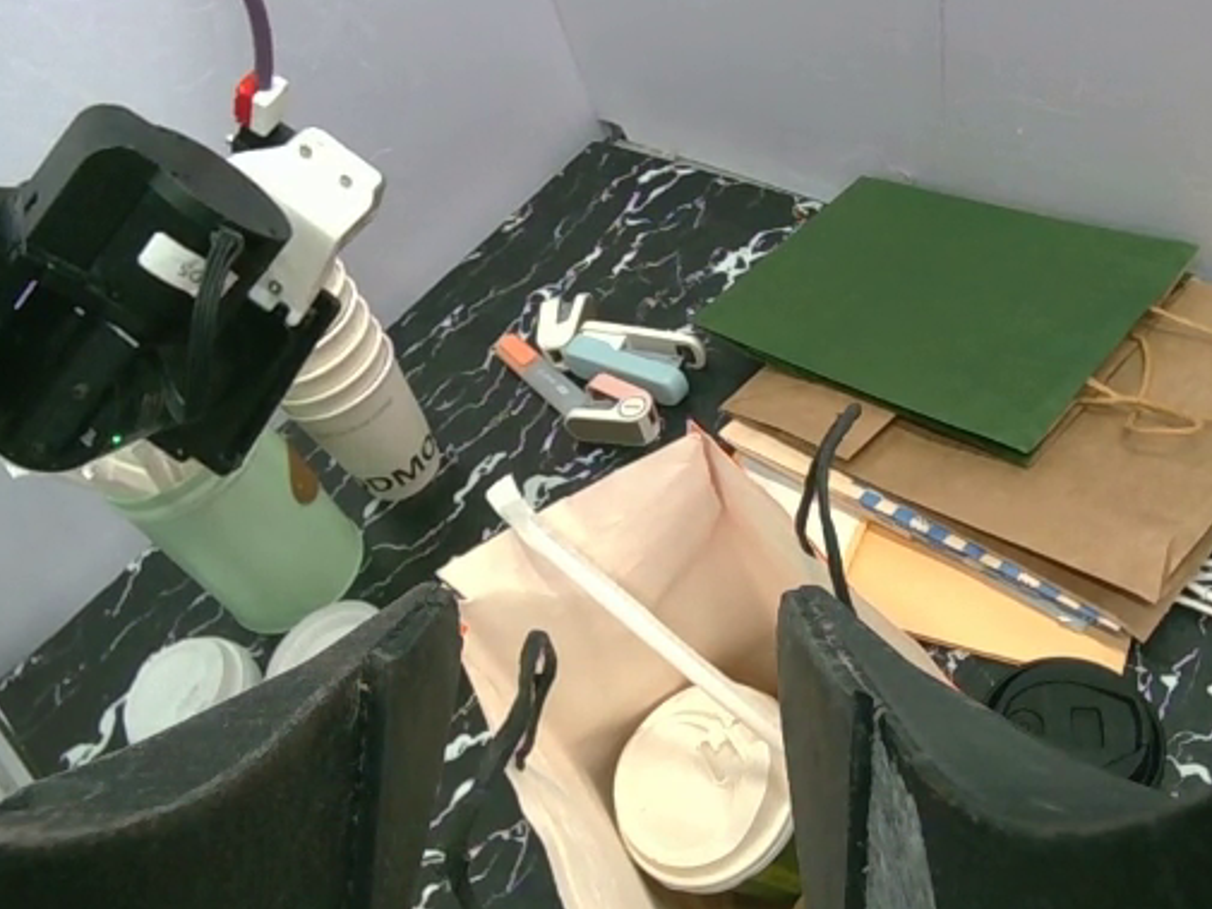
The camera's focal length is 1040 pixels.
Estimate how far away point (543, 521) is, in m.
0.37
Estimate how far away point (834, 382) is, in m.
0.67
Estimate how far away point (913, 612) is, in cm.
60.2
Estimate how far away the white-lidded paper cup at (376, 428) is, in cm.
71.0
